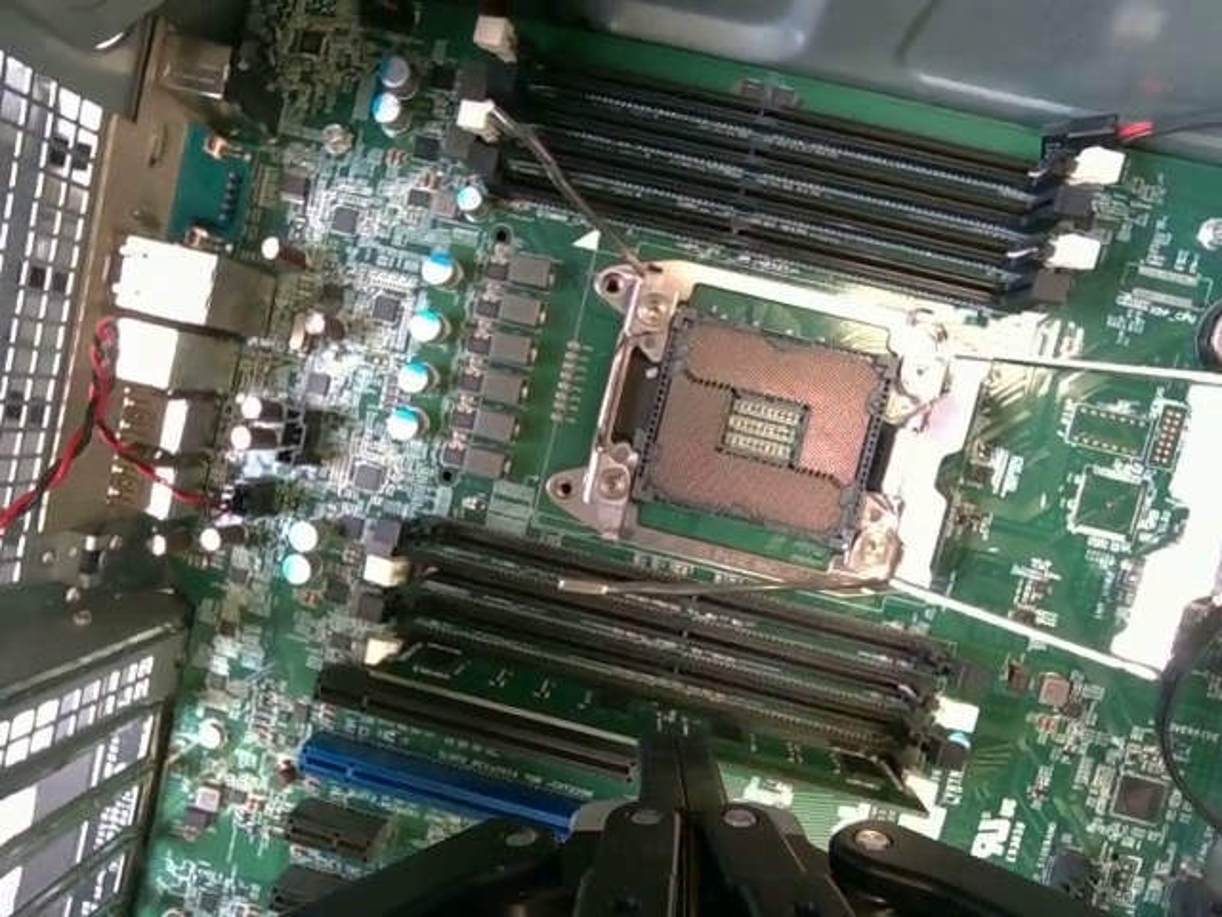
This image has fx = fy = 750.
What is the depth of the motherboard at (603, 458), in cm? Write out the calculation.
Actual size ~ 23.8 cm
Opposite edges: (216, 458), (1209, 458)
Size in the image = 1209 - 216 = 993 px
Distance = focal length * actual size / size in the image = 750 * 23.8 / 993 = 18.0 cm
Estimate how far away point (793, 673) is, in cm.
20.2
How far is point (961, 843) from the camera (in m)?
0.203
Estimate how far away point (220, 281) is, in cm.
18.1
